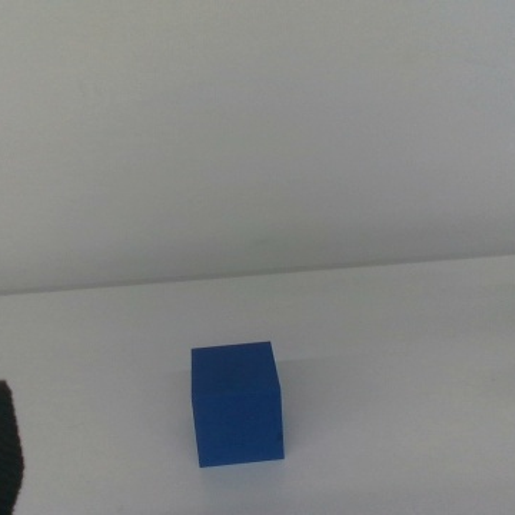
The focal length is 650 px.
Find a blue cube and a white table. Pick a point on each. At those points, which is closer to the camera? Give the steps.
Blue cube: pixel (238, 404), depth ≈ 35.4 cm
White table: pixel (431, 329), depth ≈ 49.4 cm
Compare the depths: 35.4 < 49.4
Closer: blue cube
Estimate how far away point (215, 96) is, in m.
0.564
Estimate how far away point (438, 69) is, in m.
0.569
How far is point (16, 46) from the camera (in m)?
0.533
